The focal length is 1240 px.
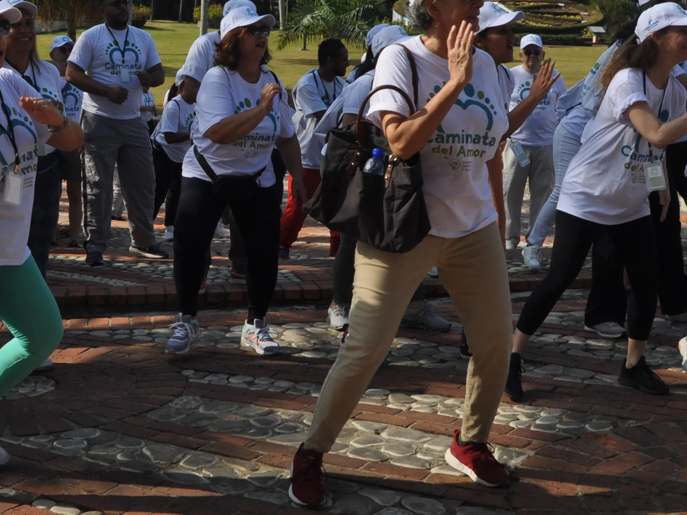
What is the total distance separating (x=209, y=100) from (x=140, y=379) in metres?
1.48

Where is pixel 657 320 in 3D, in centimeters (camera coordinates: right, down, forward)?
(186, 36, 773)

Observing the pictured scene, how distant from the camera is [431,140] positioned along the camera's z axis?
4413 millimetres

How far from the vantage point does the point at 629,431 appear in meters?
5.58

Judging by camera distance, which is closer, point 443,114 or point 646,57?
point 443,114

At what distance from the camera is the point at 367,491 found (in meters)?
4.75

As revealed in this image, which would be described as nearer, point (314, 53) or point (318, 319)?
point (318, 319)

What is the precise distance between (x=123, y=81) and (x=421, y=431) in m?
4.83

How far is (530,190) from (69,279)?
4069 millimetres

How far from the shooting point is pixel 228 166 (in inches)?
256

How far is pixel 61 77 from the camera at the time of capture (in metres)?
9.31

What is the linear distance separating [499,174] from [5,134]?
1.95m

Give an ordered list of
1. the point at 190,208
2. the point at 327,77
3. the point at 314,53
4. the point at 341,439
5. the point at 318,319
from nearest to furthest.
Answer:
the point at 341,439, the point at 190,208, the point at 318,319, the point at 327,77, the point at 314,53

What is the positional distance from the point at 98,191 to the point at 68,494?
4915 millimetres

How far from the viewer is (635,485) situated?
16.2 feet

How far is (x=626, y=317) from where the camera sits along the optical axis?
7122 millimetres

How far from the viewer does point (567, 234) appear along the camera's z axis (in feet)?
19.9

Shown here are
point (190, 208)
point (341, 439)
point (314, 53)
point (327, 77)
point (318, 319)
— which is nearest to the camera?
point (341, 439)

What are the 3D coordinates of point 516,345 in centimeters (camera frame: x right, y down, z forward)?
(80, 40, 595)

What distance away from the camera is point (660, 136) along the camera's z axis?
18.4 ft

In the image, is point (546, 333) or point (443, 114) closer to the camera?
point (443, 114)

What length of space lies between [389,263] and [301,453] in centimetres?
76

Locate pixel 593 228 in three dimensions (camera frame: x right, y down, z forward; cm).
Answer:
(118, -14, 606)
